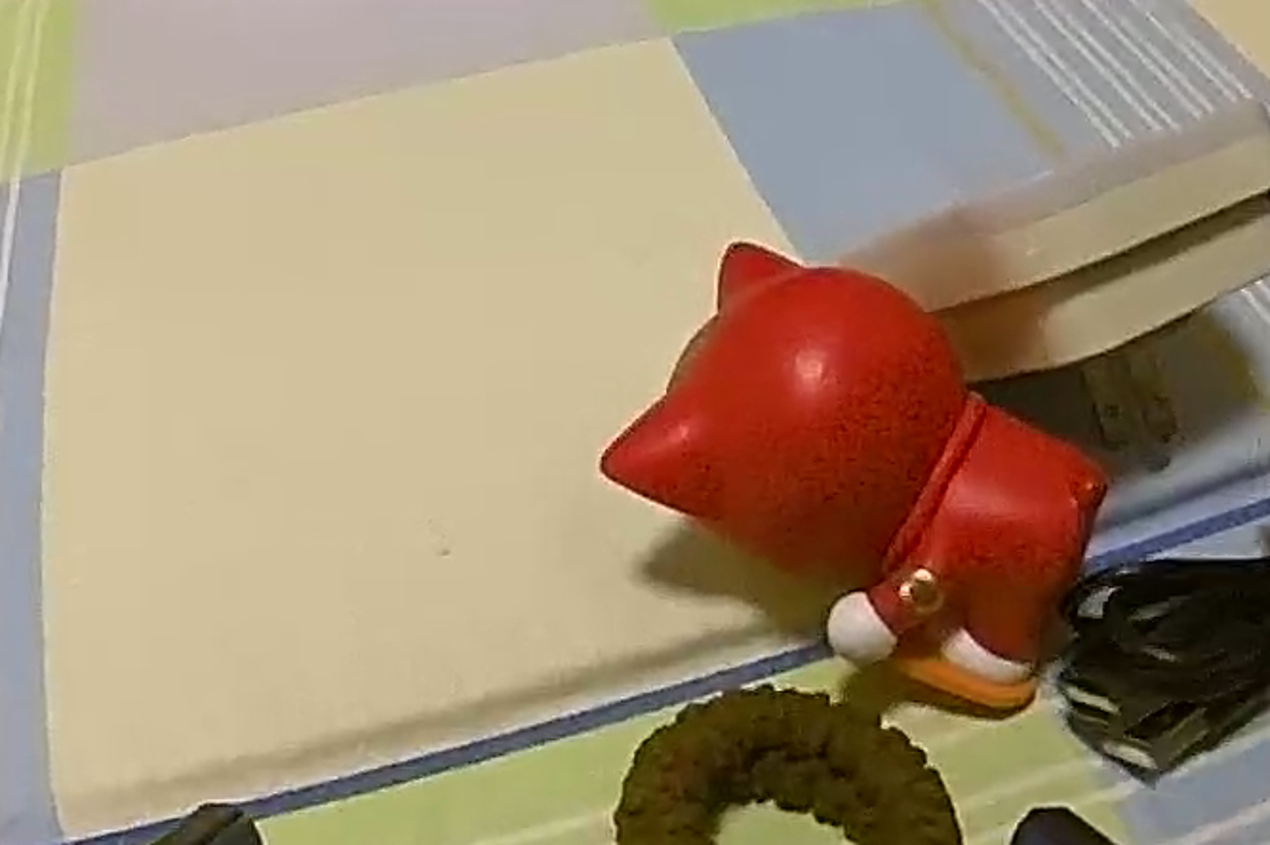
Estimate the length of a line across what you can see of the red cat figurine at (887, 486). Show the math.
Real span ≈ 6.2 cm
Edges: (695, 340), (1051, 611)
Span in pixels = √((1051 − 695)² + (611 − 340)²) = 447 px
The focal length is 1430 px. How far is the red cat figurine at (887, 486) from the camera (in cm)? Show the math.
Distance from the camera = focal length × real span ÷ span in pixels = 1430 × 6.2 ÷ 447 = 19.8 cm
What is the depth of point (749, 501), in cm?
18.9
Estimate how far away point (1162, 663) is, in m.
0.192
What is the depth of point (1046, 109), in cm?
30.4
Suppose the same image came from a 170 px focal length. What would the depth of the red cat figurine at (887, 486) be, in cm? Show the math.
Distance from the camera = focal length × real span ÷ span in pixels = 170 × 6.2 ÷ 447 = 2.4 cm
